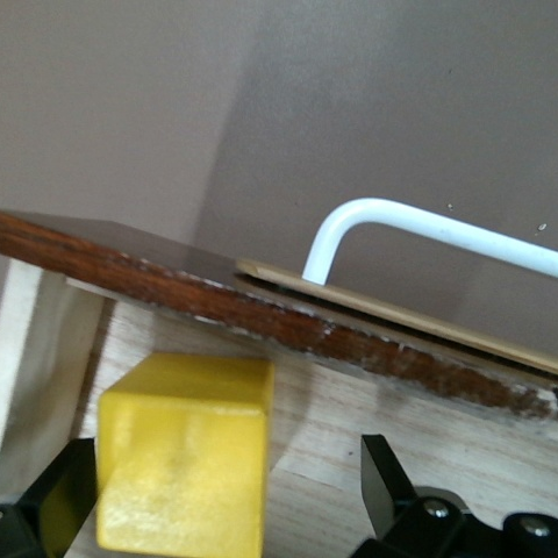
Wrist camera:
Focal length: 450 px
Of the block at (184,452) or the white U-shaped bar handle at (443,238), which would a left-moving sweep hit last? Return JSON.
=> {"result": "the block"}
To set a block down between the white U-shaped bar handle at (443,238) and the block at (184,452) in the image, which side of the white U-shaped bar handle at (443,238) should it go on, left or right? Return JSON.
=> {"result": "left"}
